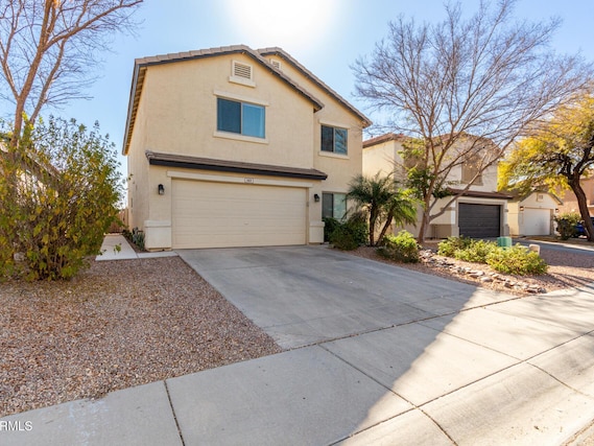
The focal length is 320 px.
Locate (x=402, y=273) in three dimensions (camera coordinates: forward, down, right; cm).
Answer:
(859, 134, 283)

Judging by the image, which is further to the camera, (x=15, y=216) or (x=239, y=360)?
(x=15, y=216)

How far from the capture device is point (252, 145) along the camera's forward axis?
12192 millimetres

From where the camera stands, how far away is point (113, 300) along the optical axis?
5.15 meters

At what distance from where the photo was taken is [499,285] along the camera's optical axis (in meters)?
7.47

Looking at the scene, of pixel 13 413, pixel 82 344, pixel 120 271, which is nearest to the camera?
pixel 13 413

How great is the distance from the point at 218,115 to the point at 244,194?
3033 mm

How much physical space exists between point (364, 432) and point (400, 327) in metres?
2.41

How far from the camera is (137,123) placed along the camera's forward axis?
46.3ft

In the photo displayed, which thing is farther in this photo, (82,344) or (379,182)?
(379,182)

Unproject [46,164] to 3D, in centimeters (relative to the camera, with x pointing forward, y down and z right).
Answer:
(543, -101, -433)

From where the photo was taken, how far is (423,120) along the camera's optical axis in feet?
39.6

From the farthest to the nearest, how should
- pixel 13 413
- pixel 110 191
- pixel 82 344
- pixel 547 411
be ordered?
pixel 110 191 → pixel 82 344 → pixel 547 411 → pixel 13 413

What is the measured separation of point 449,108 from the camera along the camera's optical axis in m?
11.6

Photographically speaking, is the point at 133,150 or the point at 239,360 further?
the point at 133,150

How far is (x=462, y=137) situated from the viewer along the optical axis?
42.1ft

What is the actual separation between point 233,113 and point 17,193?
794 centimetres

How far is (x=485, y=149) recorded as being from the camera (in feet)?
42.8

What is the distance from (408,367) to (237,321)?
238 centimetres

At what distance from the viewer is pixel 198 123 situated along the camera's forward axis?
1120 cm

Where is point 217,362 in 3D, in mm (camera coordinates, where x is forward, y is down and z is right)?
(3456, 1525, -868)

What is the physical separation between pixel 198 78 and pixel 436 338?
1096cm

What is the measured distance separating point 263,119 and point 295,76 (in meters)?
4.16
